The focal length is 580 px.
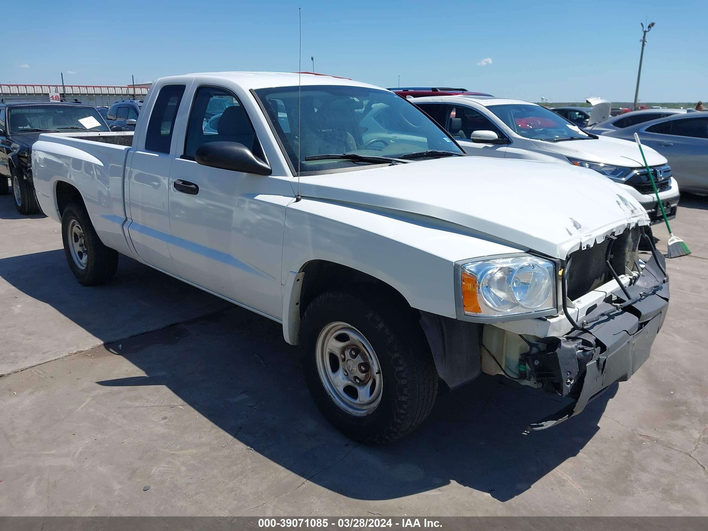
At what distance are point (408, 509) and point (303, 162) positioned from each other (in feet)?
6.55

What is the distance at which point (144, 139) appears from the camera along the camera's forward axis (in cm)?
457

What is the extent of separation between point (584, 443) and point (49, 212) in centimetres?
554

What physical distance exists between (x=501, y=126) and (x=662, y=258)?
15.0ft

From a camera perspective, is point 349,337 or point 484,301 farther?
point 349,337

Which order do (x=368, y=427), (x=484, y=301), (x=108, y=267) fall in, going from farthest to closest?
(x=108, y=267) > (x=368, y=427) > (x=484, y=301)

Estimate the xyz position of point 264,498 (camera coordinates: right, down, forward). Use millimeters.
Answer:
(-434, 1137, 2811)

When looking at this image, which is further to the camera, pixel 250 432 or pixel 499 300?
pixel 250 432

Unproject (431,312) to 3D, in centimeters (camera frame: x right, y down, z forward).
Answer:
(36, 21, 264)

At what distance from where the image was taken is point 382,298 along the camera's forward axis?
296cm

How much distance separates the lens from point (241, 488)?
9.46 ft

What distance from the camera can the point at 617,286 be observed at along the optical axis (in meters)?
3.16

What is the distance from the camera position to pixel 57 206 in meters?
5.93

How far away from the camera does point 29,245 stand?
7605 mm

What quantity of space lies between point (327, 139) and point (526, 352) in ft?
5.96

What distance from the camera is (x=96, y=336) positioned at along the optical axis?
468cm

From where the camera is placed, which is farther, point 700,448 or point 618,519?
point 700,448

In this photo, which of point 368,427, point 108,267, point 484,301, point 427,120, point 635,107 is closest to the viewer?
point 484,301

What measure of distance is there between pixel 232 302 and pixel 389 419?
1.54 m

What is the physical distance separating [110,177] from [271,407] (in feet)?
8.40

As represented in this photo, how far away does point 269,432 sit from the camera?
3.37 m

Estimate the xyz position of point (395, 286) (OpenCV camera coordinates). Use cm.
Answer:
(20, 10, 276)

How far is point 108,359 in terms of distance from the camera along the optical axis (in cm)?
430
